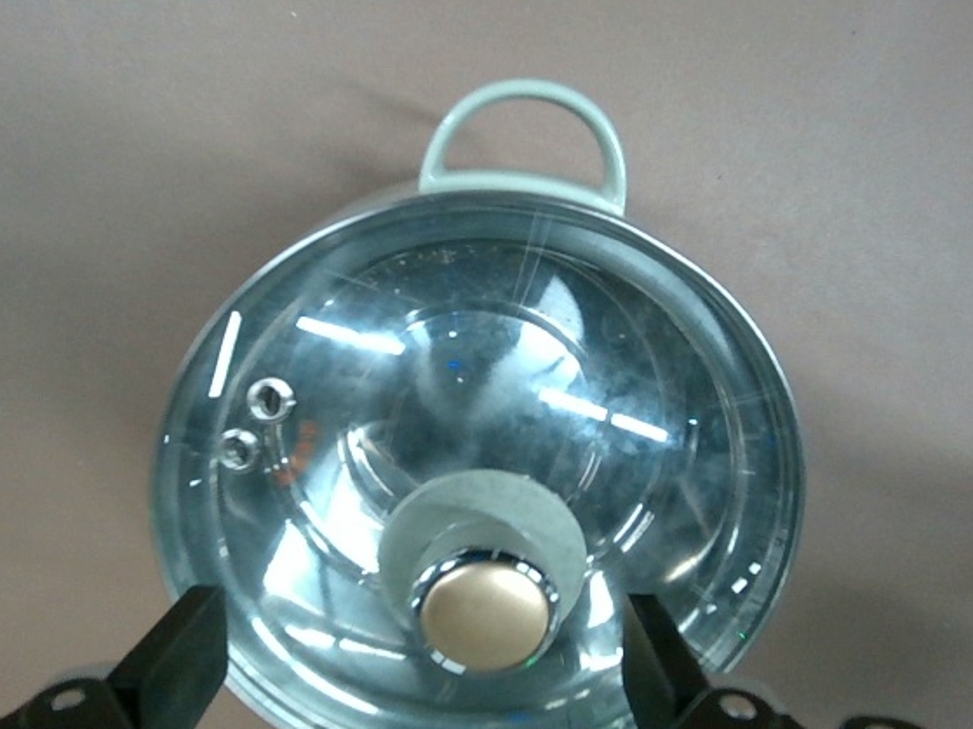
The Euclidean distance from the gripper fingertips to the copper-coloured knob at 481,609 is 3.1 cm.
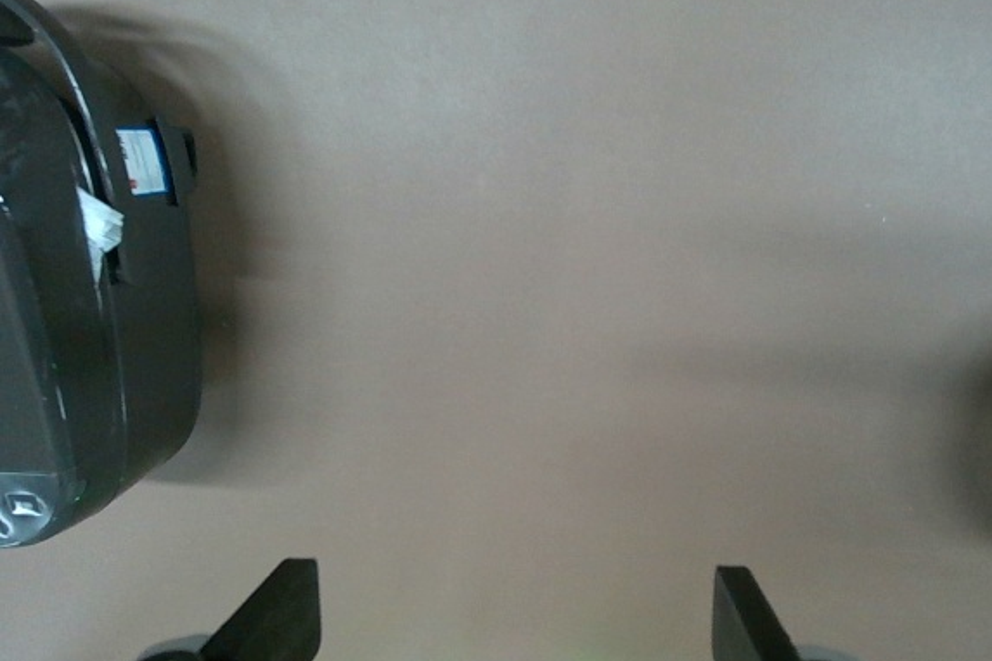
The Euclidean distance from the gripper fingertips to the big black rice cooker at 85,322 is 41.9 cm.
